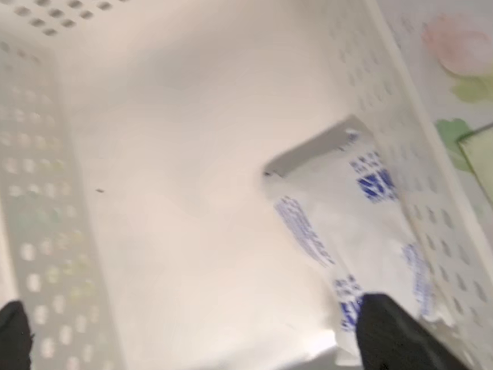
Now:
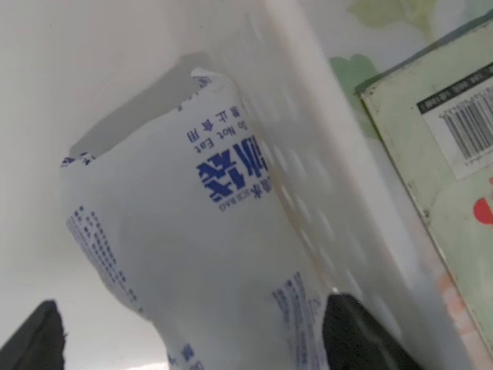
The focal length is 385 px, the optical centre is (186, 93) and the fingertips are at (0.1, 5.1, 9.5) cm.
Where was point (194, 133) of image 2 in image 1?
[355, 159]
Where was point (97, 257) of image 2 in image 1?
[296, 225]
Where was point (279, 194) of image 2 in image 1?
[402, 202]
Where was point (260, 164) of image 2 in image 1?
[391, 184]
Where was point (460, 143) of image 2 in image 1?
out of view
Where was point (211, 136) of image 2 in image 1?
[364, 165]
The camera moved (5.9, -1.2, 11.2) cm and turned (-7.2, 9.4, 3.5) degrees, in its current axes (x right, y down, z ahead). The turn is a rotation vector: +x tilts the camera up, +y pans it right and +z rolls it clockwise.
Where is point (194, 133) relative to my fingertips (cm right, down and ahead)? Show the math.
In image 1: (355, 159)
Lens distortion: small
Corrected for the turn = (355, 159) rotated by (7.2, -9.4, -3.5) degrees = (285, 100)
Disparity in x = 285 - 194 = 91 px
Pixels from centre = 285 - 186 = 99 px
Depth = (focal length * move right - pixels from centre * move ahead) / disparity = (385 * 5.9 - 99 * 11.2) / 91 = (2271.5 - 1108.8) / 91 = 1162.7 / 91 = 12.8 cm
Right of the camera = (x - centre x) * depth / focal length = (194 - 186) * 12.8 / 385 = 0.3 cm
Down from the camera = (y - centre y) * depth / focal length = (133 - 93) * 12.8 / 385 = 1.3 cm
Offset = (right, down, depth) - fingertips = (0.3, 1.3, 12.8) - (0.1, 5.1, 9.5) = (0.2, -3.8, 3.3) cm
Is that point where the fingertips would close? no
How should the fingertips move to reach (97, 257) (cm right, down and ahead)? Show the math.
In image 1: (296, 225)
Lens distortion: small
Corrected for the turn = (296, 225) rotated by (7.2, -9.4, -3.5) degrees = (234, 165)
Disparity in x = 234 - 97 = 137 px
Pixels from centre = 234 - 186 = 48 px
Depth = (focal length * move right - pixels from centre * move ahead) / disparity = (385 * 5.9 - 48 * 11.2) / 137 = (2271.5 - 537.6) / 137 = 1733.9 / 137 = 12.7 cm
Right of the camera ≈ -2.9 cm
Down from the camera ≈ 5.0 cm
Offset = (right, down, depth) - fingertips = (-2.9, 5.0, 12.7) - (0.1, 5.1, 9.5) = (-3.0, -0.1, 3.2) cm
Is that point where the fingertips would close? no
